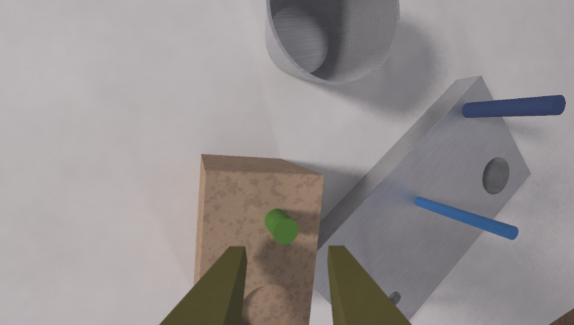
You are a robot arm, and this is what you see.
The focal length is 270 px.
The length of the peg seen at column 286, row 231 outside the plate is 14 mm.
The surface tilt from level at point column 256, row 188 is 0 degrees.
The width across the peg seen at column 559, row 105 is 11 mm.
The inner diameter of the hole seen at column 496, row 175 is 31 mm.
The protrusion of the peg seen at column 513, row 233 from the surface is 64 mm.
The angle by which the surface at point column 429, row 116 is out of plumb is 0 degrees.
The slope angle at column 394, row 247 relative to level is 0 degrees.
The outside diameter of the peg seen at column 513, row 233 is 7 mm.
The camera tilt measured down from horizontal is 70 degrees.
